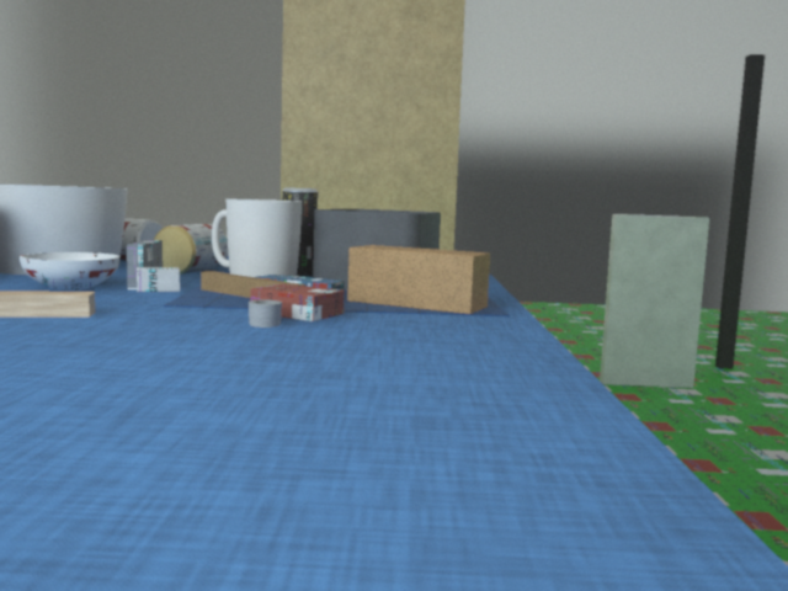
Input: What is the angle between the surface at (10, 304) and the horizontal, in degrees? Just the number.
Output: 90
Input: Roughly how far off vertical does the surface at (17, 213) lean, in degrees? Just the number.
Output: 7
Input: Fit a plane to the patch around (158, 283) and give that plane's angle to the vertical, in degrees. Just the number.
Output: 0
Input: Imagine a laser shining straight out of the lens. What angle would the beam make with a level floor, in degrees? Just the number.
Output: 8
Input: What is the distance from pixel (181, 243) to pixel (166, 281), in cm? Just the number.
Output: 17.7
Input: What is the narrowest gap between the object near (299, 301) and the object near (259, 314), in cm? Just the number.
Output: 1.9
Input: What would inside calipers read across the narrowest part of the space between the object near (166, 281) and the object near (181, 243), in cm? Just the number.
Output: 15.3
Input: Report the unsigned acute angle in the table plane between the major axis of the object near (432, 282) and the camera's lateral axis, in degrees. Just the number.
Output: 25
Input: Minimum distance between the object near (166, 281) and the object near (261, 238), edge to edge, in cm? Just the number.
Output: 6.8
